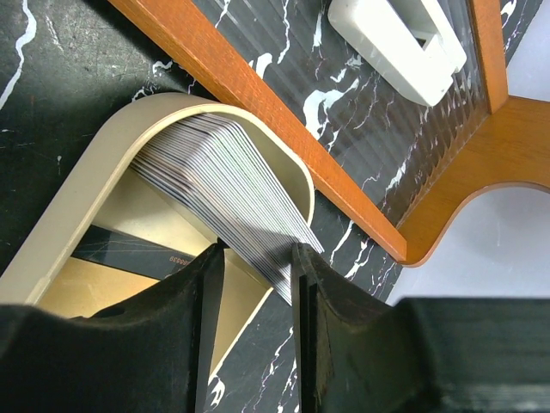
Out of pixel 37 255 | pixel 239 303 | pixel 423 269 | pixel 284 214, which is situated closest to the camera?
pixel 37 255

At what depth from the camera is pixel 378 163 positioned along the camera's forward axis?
0.883ft

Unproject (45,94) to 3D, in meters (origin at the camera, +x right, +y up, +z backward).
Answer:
(-0.082, 0.041, -0.119)

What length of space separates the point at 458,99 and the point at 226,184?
0.27 m

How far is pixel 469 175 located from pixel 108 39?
311mm

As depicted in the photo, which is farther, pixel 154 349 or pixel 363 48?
pixel 363 48

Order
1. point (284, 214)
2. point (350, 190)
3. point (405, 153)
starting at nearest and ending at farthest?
1. point (284, 214)
2. point (350, 190)
3. point (405, 153)

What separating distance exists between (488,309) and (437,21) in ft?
0.67

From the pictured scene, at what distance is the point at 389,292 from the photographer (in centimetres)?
39.7

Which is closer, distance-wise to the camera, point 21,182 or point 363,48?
point 21,182

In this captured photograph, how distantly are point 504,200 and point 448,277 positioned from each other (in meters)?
0.11

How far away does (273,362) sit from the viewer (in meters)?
0.30

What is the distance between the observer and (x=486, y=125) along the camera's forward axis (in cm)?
32.8

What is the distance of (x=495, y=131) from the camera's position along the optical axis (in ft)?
1.06

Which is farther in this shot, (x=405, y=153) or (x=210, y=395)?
(x=405, y=153)

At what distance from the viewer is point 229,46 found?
0.447 feet

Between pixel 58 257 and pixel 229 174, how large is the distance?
0.06 metres

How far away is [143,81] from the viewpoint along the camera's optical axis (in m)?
0.14

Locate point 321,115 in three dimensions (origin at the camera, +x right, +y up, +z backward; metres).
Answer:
(0.029, 0.058, -0.209)

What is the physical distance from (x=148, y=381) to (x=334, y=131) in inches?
7.46

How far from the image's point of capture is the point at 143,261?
166 mm

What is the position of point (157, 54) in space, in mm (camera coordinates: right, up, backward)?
(-48, 63, -137)

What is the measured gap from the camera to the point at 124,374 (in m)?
0.06
